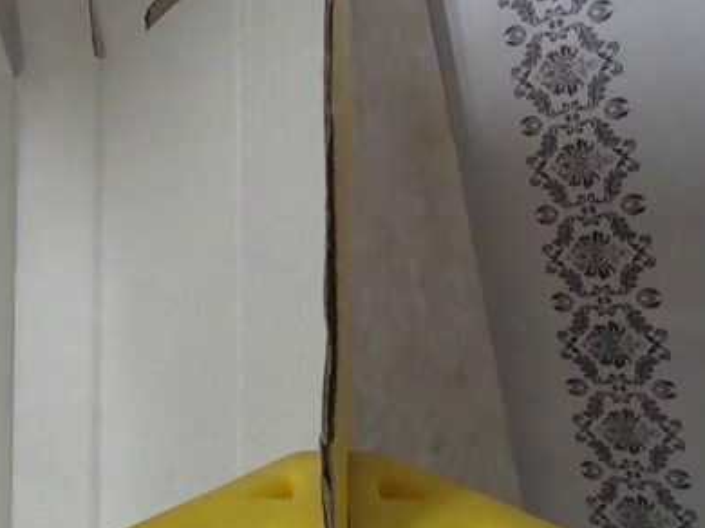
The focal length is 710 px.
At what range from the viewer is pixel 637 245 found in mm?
447

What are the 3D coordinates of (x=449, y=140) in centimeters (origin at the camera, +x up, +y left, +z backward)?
(8.2, -6.3, -46.8)

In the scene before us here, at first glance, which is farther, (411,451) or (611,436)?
(611,436)

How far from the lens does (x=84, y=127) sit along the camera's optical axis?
0.871ft

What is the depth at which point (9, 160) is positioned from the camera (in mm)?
245

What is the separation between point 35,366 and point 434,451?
25.5 centimetres

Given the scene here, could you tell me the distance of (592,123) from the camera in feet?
1.463

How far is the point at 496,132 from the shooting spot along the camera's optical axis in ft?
1.585

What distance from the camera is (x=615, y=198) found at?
44.8 centimetres

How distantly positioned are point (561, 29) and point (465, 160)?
106mm

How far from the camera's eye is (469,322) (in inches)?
18.57

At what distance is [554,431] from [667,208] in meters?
0.175

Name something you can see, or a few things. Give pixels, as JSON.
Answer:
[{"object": "cardboard", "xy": [179, 234]}]

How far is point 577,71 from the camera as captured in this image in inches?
17.47

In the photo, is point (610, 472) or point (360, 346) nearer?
point (360, 346)

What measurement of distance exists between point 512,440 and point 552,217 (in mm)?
161

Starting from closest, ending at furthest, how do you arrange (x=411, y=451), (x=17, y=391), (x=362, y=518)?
1. (x=362, y=518)
2. (x=17, y=391)
3. (x=411, y=451)

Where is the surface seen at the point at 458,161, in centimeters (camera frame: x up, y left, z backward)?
(7.2, -7.4, -49.9)
